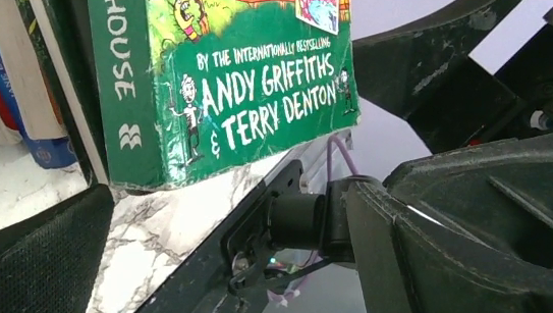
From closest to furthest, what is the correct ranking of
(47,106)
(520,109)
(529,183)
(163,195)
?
(529,183) → (47,106) → (520,109) → (163,195)

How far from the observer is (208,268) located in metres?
0.412

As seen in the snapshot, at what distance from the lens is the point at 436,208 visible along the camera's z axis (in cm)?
16.3

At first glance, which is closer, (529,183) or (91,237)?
(91,237)

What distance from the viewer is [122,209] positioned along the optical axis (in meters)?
0.317

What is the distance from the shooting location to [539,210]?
17.2cm

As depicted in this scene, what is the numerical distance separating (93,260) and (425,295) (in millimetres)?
92

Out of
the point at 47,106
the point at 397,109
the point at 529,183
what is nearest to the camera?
the point at 529,183

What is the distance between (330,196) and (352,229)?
32.0cm

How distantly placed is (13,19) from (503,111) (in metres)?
0.233

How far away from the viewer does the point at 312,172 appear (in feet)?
2.086

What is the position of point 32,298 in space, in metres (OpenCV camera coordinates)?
(-0.052, 0.030, 0.091)

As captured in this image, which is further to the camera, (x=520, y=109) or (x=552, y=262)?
(x=520, y=109)

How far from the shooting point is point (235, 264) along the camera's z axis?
442mm

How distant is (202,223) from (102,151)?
24.4cm

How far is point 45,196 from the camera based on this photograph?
26.0 centimetres

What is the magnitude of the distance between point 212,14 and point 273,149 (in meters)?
0.049

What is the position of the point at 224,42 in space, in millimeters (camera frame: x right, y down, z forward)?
(-16, -35, 133)

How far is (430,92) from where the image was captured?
254mm

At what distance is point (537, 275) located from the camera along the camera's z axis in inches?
3.00

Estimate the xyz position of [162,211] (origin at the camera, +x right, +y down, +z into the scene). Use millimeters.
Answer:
(-93, 44, 355)

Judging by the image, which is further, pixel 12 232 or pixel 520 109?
pixel 520 109
